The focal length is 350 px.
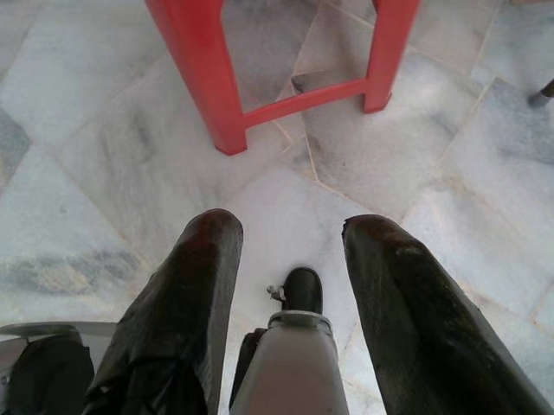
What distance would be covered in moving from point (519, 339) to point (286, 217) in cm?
47.0

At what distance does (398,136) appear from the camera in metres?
0.656

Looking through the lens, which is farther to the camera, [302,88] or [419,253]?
[302,88]

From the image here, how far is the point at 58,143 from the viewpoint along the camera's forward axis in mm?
711

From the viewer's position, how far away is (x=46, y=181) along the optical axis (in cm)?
70.6

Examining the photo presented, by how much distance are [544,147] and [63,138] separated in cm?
93.2

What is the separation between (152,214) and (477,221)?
61.2cm

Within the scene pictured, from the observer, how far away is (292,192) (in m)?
0.661

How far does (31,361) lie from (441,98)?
2.339ft

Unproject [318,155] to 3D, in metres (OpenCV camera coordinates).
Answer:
(0.088, -0.089, 0.662)

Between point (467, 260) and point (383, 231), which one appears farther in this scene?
point (467, 260)

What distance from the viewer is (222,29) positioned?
34.3 cm

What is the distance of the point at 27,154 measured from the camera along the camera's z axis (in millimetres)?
715

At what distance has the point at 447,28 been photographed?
665 millimetres

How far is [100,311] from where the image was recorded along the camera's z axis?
2.210 ft

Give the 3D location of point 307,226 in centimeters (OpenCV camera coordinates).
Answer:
(6.5, 4.6, 65.3)

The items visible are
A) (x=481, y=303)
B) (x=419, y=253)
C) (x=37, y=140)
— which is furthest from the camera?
(x=37, y=140)

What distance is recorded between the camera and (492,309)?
0.622m

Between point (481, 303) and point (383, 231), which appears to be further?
point (481, 303)

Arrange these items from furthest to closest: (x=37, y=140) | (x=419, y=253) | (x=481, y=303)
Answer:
(x=37, y=140), (x=481, y=303), (x=419, y=253)

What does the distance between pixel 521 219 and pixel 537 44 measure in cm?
33.2

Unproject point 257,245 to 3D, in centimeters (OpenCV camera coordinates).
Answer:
(-2.9, 8.1, 65.7)

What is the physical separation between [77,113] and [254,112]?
1.351 feet
